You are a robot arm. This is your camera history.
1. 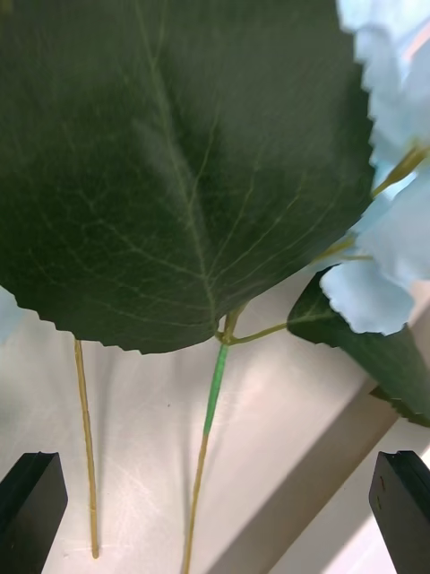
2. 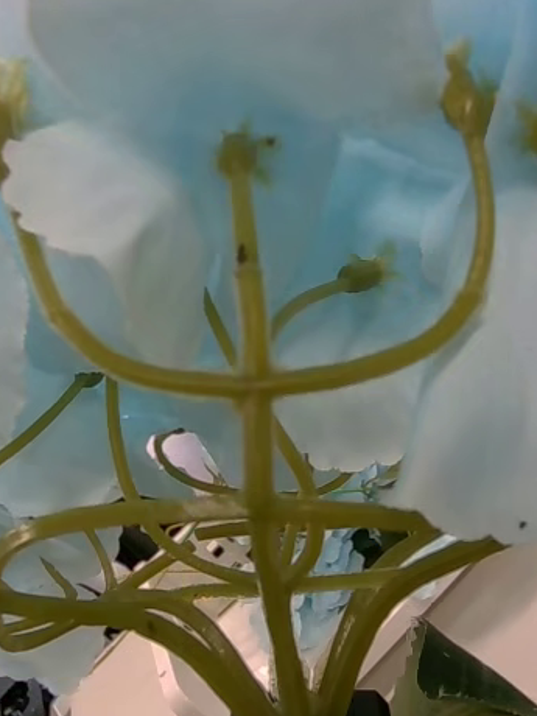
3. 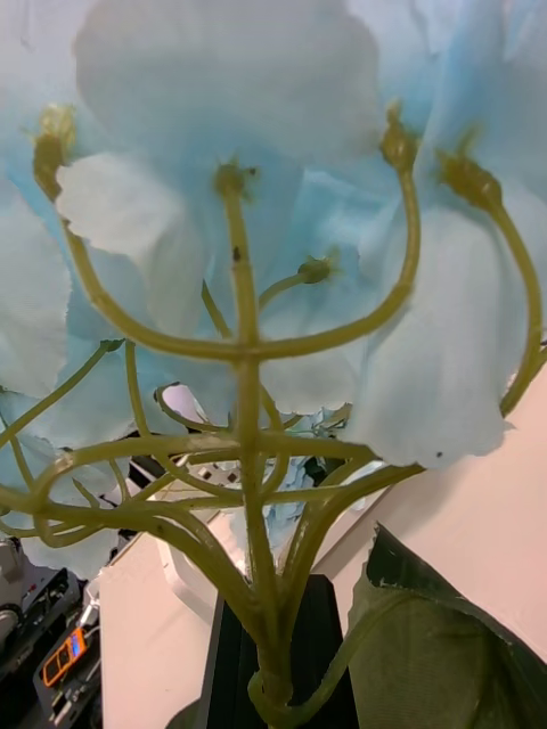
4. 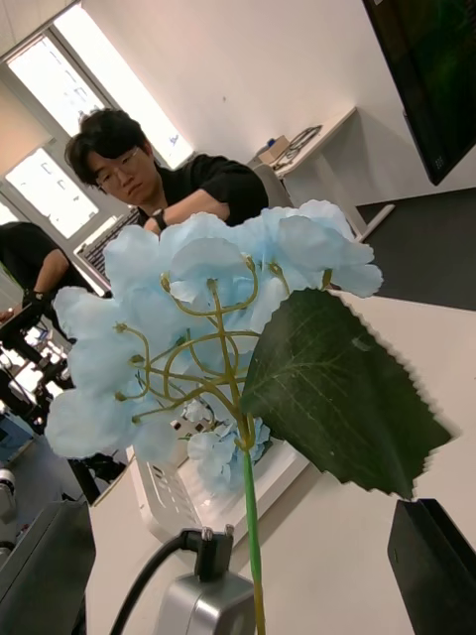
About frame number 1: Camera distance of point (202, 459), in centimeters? 18.2 cm.
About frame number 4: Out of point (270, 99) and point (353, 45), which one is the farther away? Point (270, 99).
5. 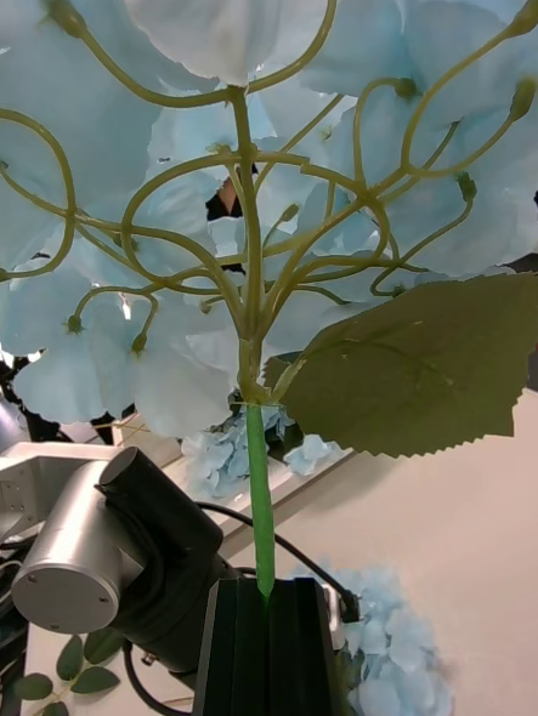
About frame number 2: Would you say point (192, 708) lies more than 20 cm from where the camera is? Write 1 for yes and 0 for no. 1
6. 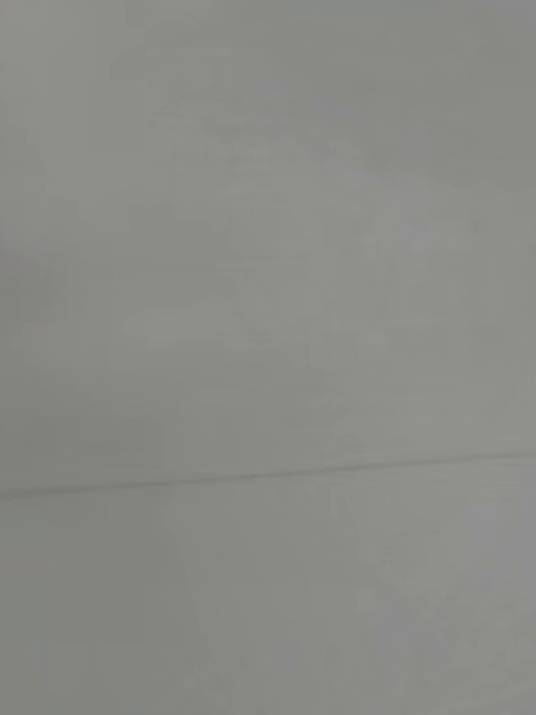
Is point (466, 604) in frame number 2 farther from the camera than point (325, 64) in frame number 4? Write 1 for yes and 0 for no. 0
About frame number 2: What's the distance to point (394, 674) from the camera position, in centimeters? 49.1 cm.
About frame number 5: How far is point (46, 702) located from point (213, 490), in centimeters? 30.2 cm.
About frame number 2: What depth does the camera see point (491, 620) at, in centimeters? 47.4 cm.
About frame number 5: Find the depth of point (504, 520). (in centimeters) 48.4 cm.
